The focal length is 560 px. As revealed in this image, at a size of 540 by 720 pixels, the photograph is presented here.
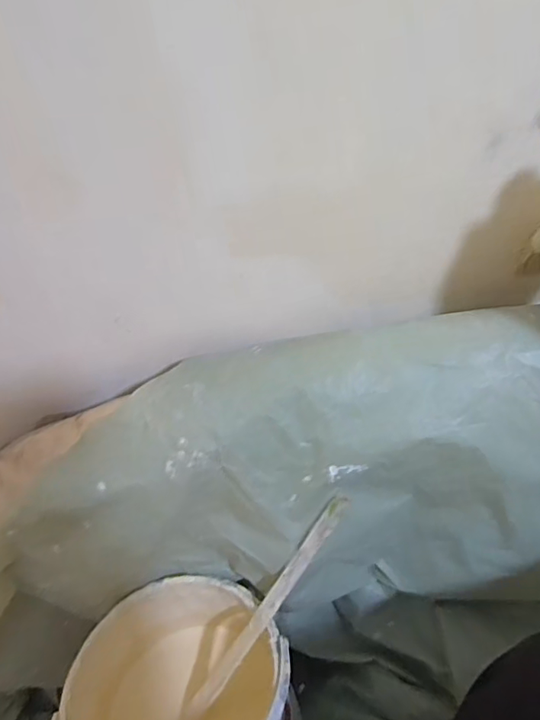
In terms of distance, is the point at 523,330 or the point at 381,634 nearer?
the point at 523,330

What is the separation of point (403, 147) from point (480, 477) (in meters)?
0.245

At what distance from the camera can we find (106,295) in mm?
441

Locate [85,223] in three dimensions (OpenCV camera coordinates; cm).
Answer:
(-12.7, -9.4, 40.0)

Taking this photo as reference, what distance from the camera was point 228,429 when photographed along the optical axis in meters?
0.403

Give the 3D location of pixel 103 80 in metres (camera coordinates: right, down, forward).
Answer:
(-0.096, -0.161, 0.335)

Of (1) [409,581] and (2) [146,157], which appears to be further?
(1) [409,581]

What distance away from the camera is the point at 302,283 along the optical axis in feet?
1.411

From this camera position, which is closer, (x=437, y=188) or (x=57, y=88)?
(x=57, y=88)

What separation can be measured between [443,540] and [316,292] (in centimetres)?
25.3

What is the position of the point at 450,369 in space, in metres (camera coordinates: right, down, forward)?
(0.126, 0.007, 0.384)

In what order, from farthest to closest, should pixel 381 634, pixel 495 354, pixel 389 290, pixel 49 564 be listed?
1. pixel 381 634
2. pixel 49 564
3. pixel 389 290
4. pixel 495 354

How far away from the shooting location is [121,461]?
430 mm

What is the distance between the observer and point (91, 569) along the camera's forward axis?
0.494 m

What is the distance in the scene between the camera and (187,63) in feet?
1.063

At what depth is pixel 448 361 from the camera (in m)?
0.384

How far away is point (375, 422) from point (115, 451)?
196 mm

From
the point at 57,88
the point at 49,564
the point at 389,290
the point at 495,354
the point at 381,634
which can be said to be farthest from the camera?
the point at 381,634

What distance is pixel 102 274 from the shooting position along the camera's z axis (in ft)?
1.411

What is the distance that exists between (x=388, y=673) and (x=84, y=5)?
1.952 feet

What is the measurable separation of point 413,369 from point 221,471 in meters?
0.160

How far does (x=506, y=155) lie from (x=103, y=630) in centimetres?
50.0

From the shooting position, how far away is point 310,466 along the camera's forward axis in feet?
1.359
